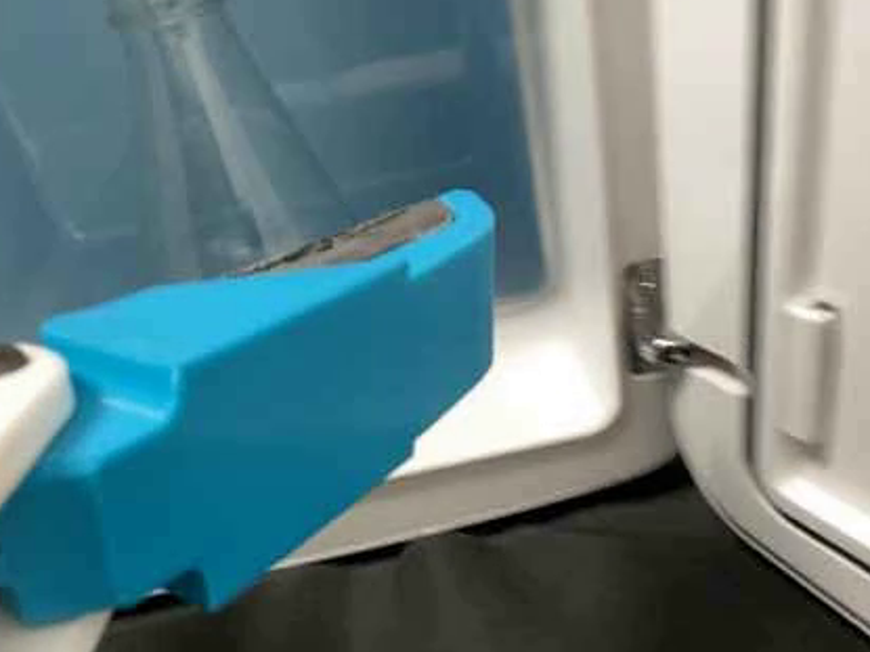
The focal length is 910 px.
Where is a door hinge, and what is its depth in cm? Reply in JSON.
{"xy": [655, 349], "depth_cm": 23.9}
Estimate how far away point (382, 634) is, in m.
0.26
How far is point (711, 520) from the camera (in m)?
0.27
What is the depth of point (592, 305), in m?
0.26
